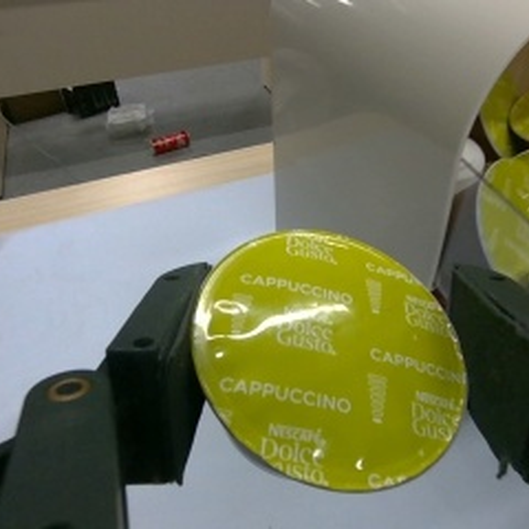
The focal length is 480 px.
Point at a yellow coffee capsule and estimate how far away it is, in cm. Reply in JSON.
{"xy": [327, 358], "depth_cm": 8.4}
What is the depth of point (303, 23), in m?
0.223
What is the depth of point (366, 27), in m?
0.185
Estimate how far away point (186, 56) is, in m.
1.524
